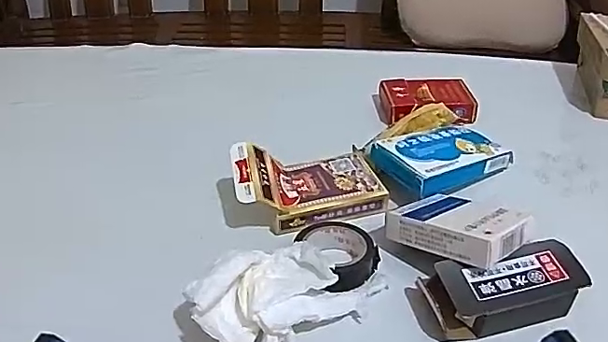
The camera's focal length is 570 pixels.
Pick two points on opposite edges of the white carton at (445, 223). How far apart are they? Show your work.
True size: about 8.7 cm
Edges: (395, 210), (520, 244)
Apparent size = sqrt((520 - 395)^2 + (244 - 210)^2) = 130 px
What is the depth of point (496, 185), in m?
0.462
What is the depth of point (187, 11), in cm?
154.8
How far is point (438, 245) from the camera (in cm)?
35.6
